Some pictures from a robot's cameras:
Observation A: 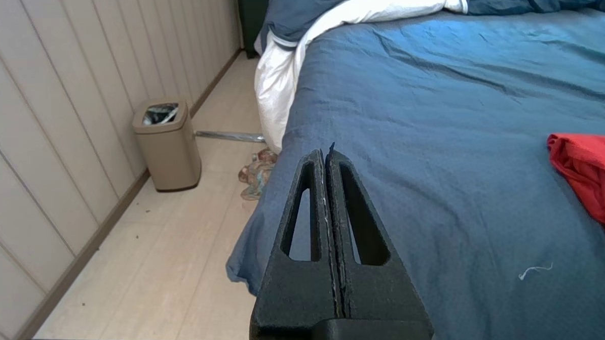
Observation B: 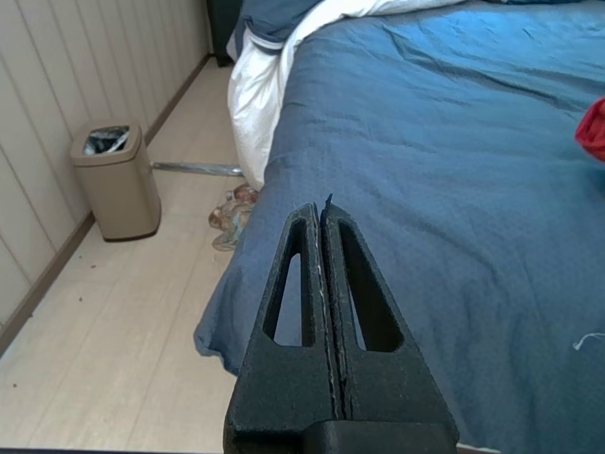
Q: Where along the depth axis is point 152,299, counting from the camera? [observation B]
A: Point 152,299 sits about 918 mm away.
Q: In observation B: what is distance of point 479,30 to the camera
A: The depth is 772 mm.
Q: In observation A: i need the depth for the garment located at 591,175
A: I'd estimate 375 mm.
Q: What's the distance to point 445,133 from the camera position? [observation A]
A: 447 mm, roughly.
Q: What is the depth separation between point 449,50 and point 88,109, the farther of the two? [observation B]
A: It's 389 mm farther away.
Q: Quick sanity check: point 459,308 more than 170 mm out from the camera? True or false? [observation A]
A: True
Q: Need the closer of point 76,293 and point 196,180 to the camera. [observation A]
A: Point 76,293 sits closer.
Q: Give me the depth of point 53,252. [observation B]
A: 953 mm or so.
